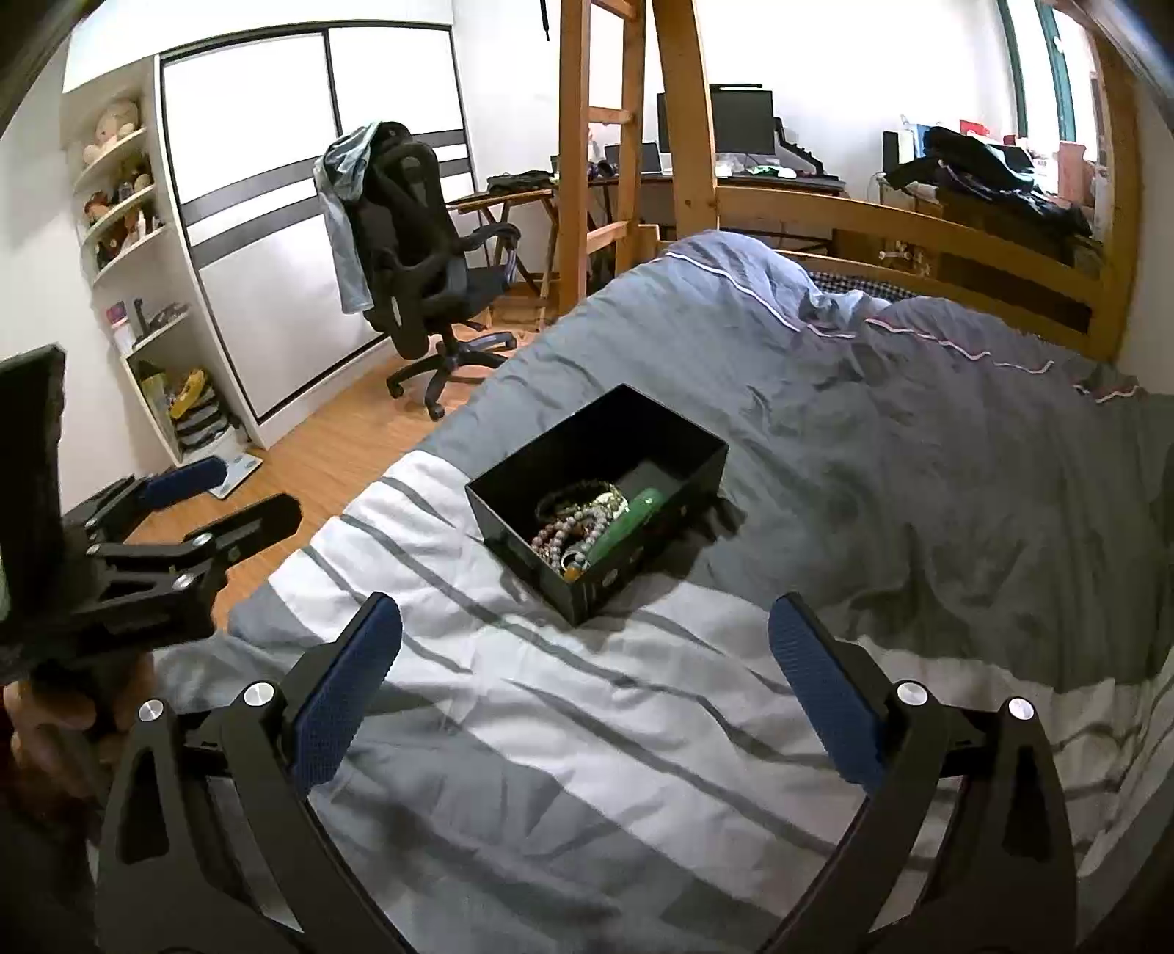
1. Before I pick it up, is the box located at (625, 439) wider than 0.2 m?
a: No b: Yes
a
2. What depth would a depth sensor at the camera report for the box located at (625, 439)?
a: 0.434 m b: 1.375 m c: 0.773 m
a
